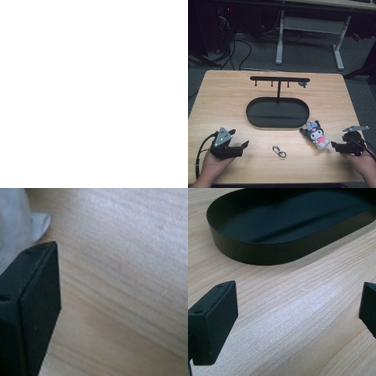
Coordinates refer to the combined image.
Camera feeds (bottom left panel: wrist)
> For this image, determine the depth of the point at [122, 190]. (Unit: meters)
about 0.137 m
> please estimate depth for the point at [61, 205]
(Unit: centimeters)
about 13.9 cm
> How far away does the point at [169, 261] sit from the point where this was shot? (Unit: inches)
about 5.1 in
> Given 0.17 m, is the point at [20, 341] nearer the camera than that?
yes
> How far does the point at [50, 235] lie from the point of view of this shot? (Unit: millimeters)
about 136 mm
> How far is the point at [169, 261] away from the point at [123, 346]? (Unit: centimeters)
about 3.7 cm
